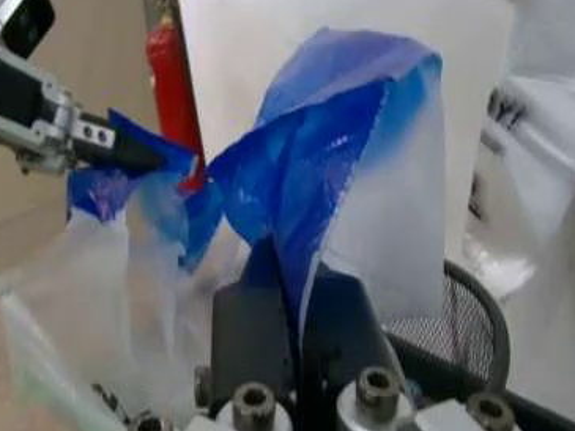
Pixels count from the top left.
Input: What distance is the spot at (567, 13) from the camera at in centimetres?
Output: 42.3
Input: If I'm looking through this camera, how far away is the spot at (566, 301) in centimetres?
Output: 52.2
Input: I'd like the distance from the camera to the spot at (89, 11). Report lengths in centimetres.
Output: 216.1
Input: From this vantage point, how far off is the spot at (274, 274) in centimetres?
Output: 12.7
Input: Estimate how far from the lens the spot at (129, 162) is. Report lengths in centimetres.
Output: 33.5
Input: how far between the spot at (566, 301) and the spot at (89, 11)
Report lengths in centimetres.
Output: 211.7
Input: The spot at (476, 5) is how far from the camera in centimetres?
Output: 50.7
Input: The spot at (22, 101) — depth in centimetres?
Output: 30.9
